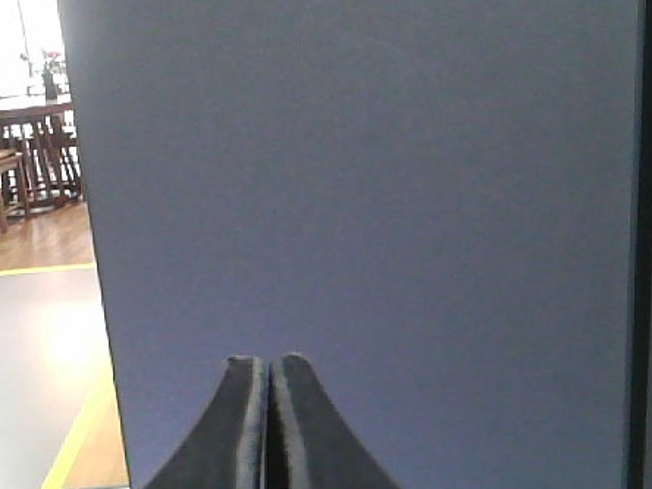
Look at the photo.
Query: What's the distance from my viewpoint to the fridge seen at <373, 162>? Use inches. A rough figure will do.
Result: ~20in.
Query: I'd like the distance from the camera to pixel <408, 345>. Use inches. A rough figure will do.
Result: ~22in.
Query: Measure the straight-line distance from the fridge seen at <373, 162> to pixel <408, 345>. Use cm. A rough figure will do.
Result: ~14cm.
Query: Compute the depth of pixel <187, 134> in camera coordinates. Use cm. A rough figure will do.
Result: ~49cm.
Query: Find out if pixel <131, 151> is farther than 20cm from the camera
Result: Yes.
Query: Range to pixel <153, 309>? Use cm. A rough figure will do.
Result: ~52cm.
